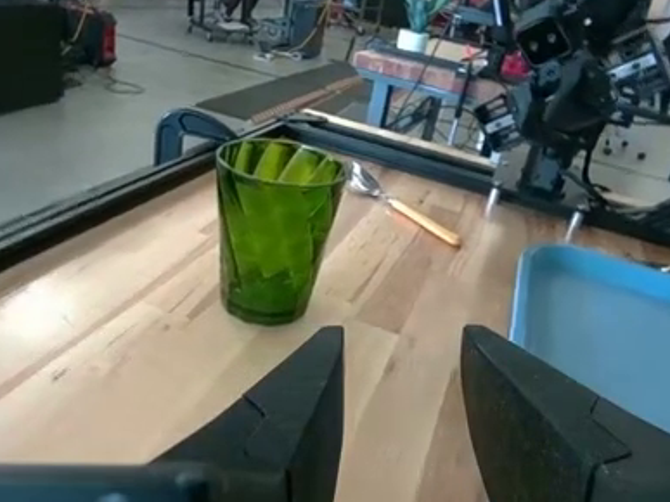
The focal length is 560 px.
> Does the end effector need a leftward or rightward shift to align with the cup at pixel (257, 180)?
left
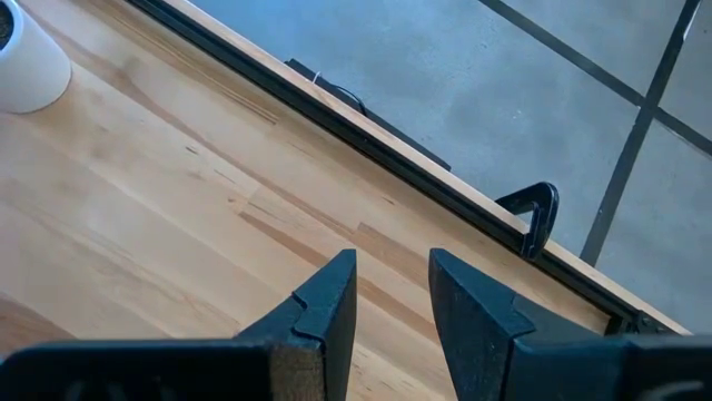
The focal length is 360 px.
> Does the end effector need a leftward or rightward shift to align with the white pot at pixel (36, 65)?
left
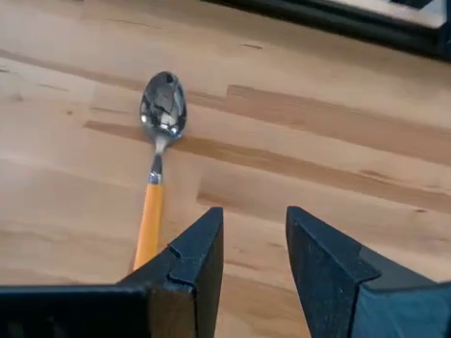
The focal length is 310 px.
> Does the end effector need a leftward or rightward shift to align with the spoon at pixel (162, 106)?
left
